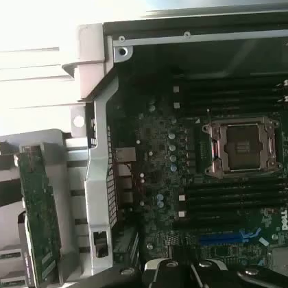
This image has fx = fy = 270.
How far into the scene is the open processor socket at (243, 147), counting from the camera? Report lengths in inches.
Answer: 13.5 in, roughly.
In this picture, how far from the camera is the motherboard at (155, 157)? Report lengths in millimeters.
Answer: Approximately 354 mm.
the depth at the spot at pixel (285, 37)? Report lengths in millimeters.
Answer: It's about 229 mm away.
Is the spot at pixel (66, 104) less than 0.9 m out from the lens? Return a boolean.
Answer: True
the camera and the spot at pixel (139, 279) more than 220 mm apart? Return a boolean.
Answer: False
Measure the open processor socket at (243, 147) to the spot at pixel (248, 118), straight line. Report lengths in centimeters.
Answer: It's about 3.9 cm.
